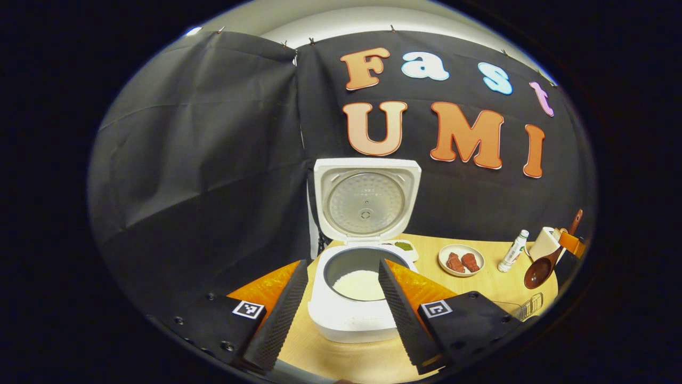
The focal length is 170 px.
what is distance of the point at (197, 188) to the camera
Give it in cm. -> 45.5 centimetres
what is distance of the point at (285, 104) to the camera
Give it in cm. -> 82.1 centimetres
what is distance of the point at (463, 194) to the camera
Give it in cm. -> 64.6 centimetres
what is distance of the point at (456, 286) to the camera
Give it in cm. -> 39.2 centimetres
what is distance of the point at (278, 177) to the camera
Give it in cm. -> 87.6 centimetres
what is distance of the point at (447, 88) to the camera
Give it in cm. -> 51.5 centimetres
